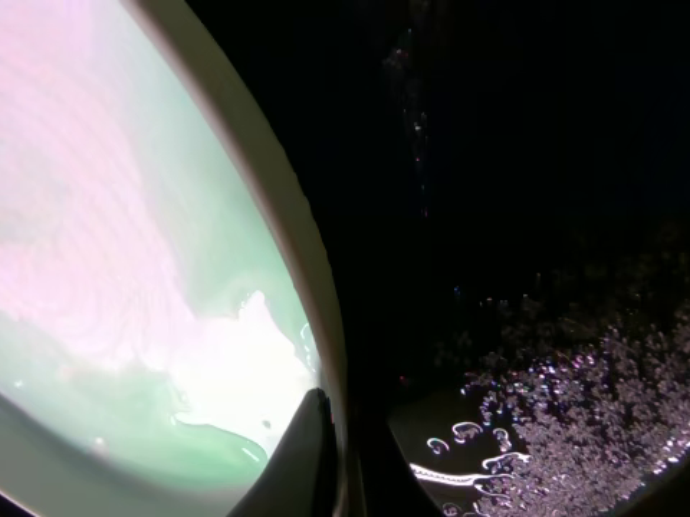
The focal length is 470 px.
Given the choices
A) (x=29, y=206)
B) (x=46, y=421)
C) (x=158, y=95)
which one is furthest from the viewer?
(x=46, y=421)

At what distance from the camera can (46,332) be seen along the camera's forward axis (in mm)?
123

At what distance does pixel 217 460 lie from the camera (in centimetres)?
12.1

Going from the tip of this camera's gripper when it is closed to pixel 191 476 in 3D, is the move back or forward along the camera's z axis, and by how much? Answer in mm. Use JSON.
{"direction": "forward", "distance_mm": 37}

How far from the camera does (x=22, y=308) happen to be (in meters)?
0.12

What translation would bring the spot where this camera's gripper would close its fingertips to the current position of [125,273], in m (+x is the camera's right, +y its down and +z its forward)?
(-0.045, -0.031, 0.004)

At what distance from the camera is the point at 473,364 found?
8.5 cm

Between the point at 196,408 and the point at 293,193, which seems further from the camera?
the point at 196,408

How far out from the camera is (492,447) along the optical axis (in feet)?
0.30

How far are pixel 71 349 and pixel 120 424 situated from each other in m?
0.03

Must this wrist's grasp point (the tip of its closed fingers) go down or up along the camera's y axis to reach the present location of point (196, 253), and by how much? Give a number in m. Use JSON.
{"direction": "up", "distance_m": 0.035}

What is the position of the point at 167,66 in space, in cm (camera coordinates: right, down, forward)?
(-2.8, -3.0, 7.2)

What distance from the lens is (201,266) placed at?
0.09 meters

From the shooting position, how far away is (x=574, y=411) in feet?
0.27

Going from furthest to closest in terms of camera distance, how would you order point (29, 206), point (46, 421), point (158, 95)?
1. point (46, 421)
2. point (29, 206)
3. point (158, 95)

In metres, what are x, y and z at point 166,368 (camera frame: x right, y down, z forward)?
(-0.043, 0.026, 0.110)

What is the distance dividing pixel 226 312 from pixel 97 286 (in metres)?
0.04

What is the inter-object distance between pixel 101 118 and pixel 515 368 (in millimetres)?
86

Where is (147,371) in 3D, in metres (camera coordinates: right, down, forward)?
(-0.049, 0.028, 0.114)

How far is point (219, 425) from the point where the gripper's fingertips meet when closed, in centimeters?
3.4

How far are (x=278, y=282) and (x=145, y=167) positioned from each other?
0.03m

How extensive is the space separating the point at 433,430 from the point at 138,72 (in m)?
0.09

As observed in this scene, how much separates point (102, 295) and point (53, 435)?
0.09 m

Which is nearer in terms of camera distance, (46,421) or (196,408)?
(196,408)

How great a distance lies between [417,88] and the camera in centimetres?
6.9

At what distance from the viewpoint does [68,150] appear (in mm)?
88

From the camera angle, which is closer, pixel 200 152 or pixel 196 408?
pixel 200 152
